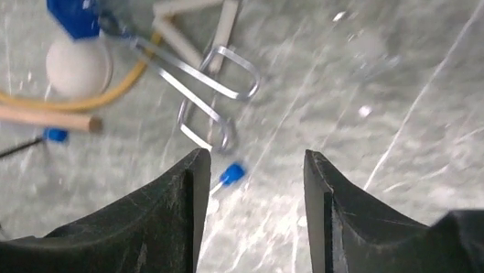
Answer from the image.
Would a person facing the camera need to reach to their left to get the white ball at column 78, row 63?

no

Suppose the white ball gets bumped leftward in the photo. Does that move it toward the centre?

no

